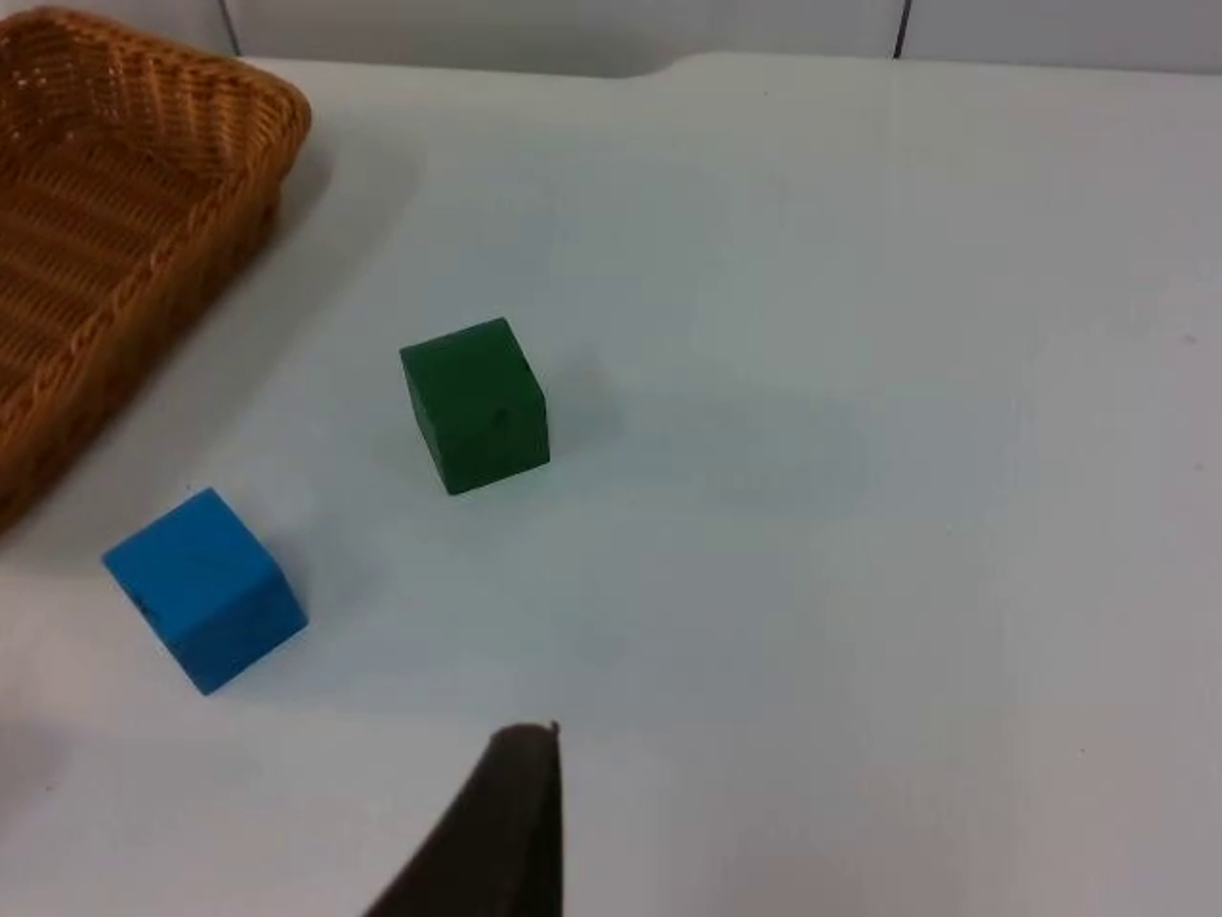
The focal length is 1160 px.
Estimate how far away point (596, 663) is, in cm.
46.6
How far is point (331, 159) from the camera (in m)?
0.634
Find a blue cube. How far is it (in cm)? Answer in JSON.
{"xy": [207, 585], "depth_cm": 43.4}
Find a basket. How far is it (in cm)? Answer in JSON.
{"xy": [113, 327], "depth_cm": 48.6}
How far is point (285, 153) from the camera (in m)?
0.547
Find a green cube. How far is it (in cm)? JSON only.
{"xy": [474, 404], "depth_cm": 47.8}
